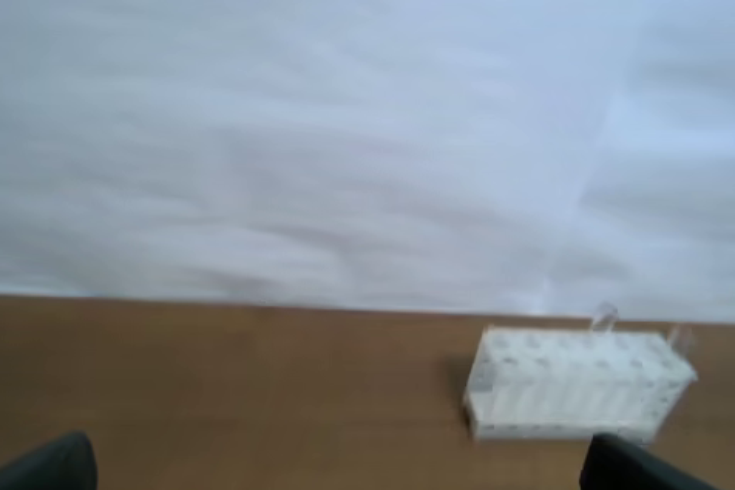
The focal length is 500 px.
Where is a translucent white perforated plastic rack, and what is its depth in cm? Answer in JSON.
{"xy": [564, 384], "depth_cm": 43.9}
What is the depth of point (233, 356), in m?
0.542
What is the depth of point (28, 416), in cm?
45.7
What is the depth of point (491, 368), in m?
0.442
